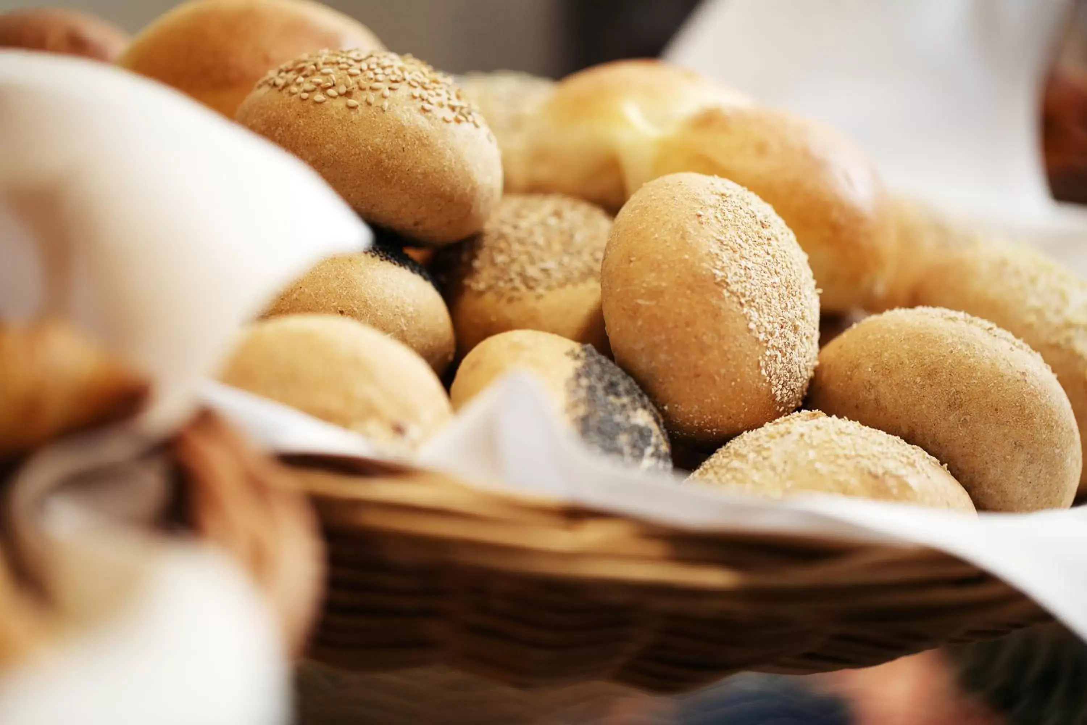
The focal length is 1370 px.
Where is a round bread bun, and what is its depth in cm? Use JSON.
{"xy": [832, 463], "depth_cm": 47.5}
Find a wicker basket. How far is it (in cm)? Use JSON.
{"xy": [616, 588], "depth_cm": 39.9}
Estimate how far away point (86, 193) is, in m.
0.37
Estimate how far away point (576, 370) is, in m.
0.49
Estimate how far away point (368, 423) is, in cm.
44.0
